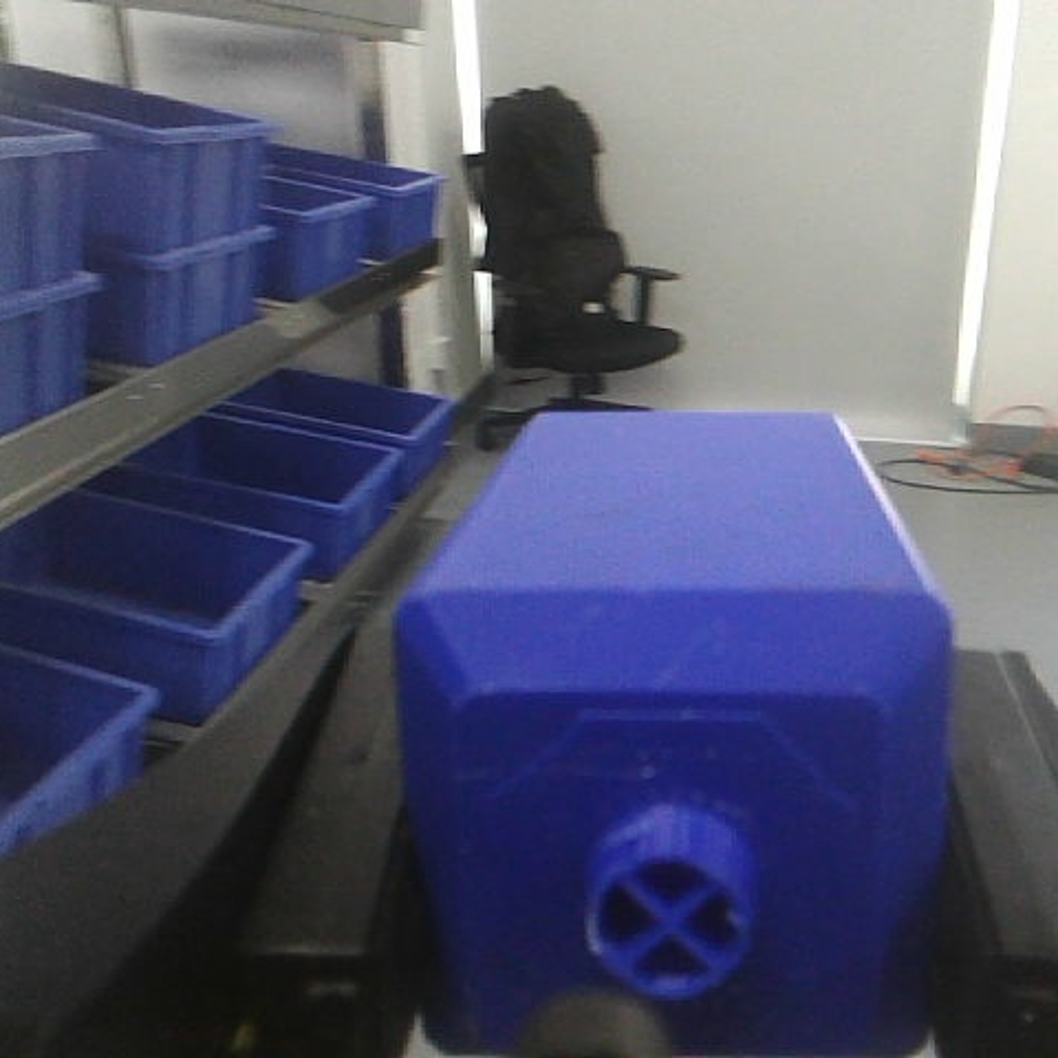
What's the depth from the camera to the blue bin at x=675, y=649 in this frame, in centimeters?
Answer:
8.2 cm
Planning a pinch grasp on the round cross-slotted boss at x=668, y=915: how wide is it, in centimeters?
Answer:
1.2 cm
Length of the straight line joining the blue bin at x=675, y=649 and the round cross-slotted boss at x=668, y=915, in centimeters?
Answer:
1.9 cm
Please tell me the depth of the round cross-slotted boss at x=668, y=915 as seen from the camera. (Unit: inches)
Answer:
3.2 in
